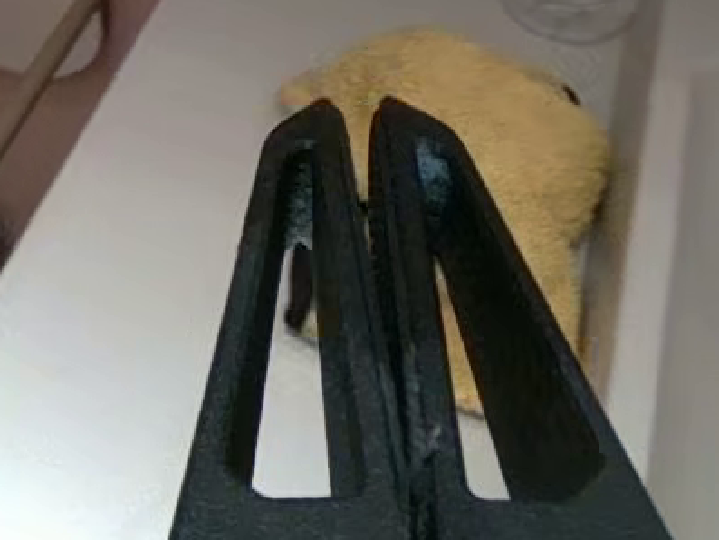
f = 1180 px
1. Can you tell if the spot at column 53, row 370 is closer to the camera than the spot at column 105, row 158? (yes/no)
yes
2. How far away from the viewer does the towel at column 524, row 144 sit? Round it.
18 inches
3. How far back from the lens is the spot at column 107, row 240? Round it.
18 inches
4. Is the camera closer to the spot at column 127, row 408 than to the spot at column 207, row 106? (yes/no)
yes
5. Camera-to-spot at column 410, row 80 range? Round it.
18 inches
6. camera to the spot at column 220, row 183 distance pls
Round it.
19 inches
